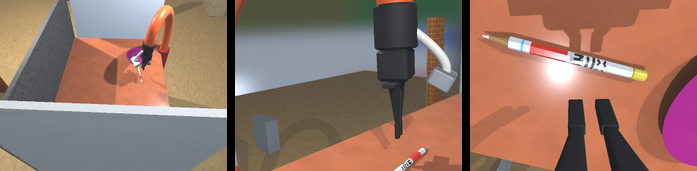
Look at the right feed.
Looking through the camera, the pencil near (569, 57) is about 0.131 m away.
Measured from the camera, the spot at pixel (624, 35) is 0.138 m away.
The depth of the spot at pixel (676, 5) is 0.132 m.
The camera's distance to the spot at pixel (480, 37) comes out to 0.124 m.
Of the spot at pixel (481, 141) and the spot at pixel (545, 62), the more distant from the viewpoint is the spot at pixel (481, 141).
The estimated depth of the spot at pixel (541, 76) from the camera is 0.147 m.
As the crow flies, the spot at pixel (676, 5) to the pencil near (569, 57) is 0.095 m.
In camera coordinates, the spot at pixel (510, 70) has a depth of 0.140 m.
